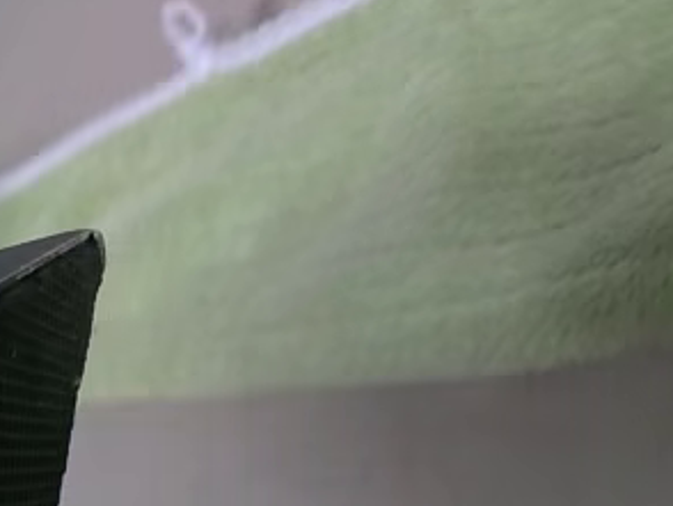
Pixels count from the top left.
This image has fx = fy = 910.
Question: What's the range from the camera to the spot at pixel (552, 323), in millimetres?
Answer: Approx. 151 millimetres

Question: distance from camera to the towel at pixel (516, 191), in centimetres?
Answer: Approx. 16.5 centimetres

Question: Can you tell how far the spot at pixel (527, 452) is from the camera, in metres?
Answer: Approx. 0.149 metres

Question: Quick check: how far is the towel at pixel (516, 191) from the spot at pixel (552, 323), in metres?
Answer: Approx. 0.027 metres

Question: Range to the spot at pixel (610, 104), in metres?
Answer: Approx. 0.153 metres

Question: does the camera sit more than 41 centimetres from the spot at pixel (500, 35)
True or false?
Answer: False

